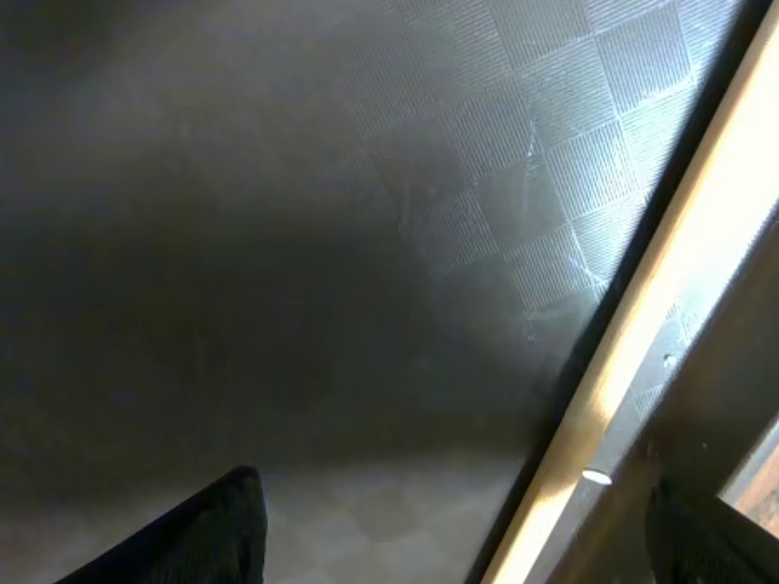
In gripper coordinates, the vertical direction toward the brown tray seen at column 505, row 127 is up.
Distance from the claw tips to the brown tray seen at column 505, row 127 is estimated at 6.1 cm.
